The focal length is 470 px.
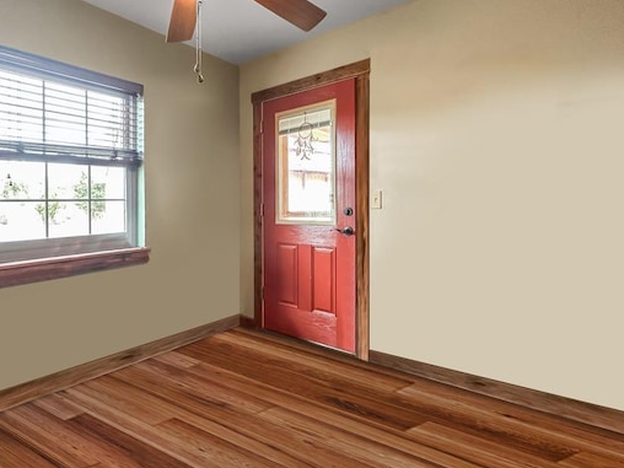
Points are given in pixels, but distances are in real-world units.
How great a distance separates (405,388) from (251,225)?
6.30 feet

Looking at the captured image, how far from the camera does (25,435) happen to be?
2122 mm

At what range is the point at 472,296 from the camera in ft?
9.14

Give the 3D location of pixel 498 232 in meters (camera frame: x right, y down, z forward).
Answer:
(1.04, 0.00, 2.69)

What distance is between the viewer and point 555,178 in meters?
2.48

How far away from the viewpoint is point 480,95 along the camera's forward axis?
273 cm

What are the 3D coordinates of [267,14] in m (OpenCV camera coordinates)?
(-0.29, -1.41, 3.04)

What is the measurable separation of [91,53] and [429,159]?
218 cm

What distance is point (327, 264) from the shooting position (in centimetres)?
352

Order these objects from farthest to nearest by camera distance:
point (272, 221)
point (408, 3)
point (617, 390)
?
point (272, 221)
point (408, 3)
point (617, 390)

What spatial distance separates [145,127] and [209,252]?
1.10 metres

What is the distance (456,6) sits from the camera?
282cm

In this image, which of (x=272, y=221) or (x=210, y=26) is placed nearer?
(x=210, y=26)

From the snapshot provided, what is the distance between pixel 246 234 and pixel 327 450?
231 cm

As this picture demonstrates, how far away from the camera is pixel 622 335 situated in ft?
7.60

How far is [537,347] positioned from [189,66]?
3.00 metres

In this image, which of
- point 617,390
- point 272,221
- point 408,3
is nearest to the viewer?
point 617,390

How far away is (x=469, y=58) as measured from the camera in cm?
277

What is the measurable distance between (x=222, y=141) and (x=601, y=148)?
8.66ft

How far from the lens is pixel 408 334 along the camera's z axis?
120 inches

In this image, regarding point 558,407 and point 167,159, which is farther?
point 167,159

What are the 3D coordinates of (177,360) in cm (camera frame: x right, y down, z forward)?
(-94, 88, 320)
